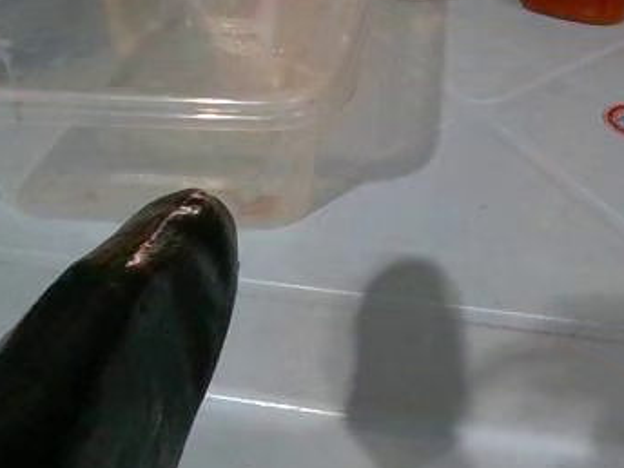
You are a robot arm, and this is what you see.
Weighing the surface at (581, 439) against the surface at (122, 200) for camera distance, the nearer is the surface at (581, 439).
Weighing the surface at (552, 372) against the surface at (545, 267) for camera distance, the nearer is the surface at (552, 372).
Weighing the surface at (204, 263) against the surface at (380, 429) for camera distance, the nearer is the surface at (204, 263).
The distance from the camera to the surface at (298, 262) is 19.1 cm.
